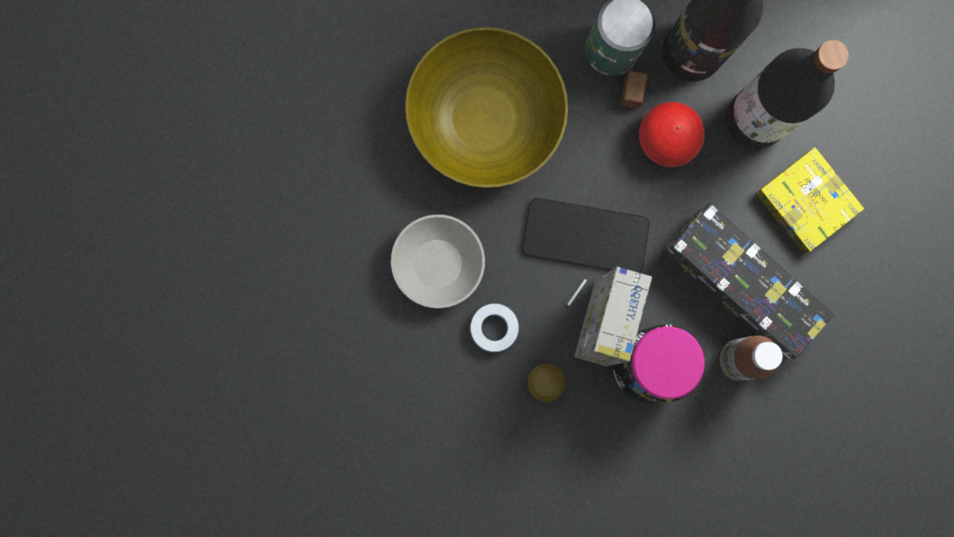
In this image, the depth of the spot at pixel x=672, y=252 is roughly 1.58 m.
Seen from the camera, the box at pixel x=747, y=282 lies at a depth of 1.55 m.
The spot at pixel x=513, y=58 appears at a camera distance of 1.61 m.
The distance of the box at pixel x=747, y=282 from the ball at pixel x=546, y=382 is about 0.26 m.
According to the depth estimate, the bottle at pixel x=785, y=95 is 1.44 m from the camera.
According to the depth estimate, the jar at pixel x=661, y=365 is 1.48 m from the camera.
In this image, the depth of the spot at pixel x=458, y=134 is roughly 1.62 m.
